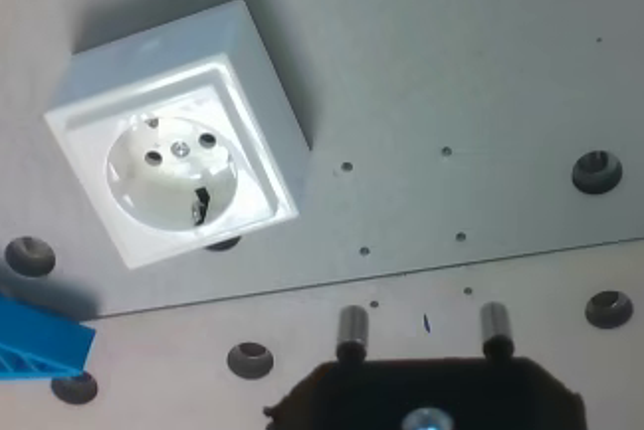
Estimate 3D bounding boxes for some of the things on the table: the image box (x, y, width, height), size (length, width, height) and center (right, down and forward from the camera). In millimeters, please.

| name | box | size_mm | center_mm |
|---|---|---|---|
| white power socket | [46, 2, 263, 266] | [63, 62, 52] | [-44, -30, 395] |

